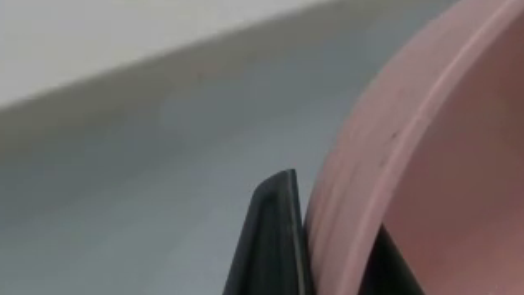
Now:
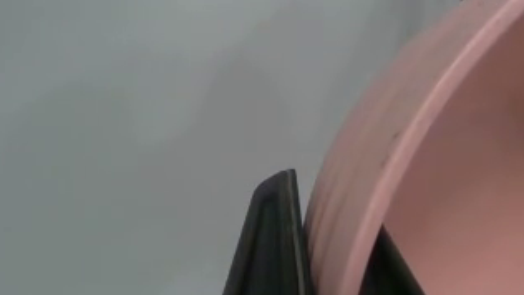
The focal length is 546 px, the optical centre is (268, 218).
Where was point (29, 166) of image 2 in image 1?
[163, 271]
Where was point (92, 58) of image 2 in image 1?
[196, 225]
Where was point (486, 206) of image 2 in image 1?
out of view
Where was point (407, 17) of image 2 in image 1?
hidden
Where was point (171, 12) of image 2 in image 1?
[232, 202]
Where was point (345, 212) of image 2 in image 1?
on the gripper
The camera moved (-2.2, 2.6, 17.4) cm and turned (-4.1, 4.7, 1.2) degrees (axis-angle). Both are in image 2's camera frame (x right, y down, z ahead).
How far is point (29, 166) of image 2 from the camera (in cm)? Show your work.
In image 1: (163, 271)
Lens distortion: small
Corrected for the turn = (163, 271) rotated by (4.1, -4.7, -1.2) degrees = (117, 235)
Shift in x = 117 - 29 = 88 px
Pixels from centre = 117 - 268 = -151 px
Depth = (focal length · move right - pixels from centre · move ahead) / shift = (546 · (-2.2) - (-151) · 17.4) / 88 = (-1201.2 - (-2627.4)) / 88 = 1426.2 / 88 = 16.2 cm
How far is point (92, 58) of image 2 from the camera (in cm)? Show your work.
In image 1: (196, 225)
Lens distortion: small
Corrected for the turn = (196, 225) rotated by (4.1, -4.7, -1.2) degrees = (149, 188)
Shift in y = 188 - 58 = 130 px
Pixels from centre = 188 - 218 = -30 px
Depth = (focal length · move down - pixels from centre · move ahead) / shift = (546 · 2.6 - (-30) · 17.4) / 130 = (1419.6 - (-522)) / 130 = 1941.6 / 130 = 14.9 cm
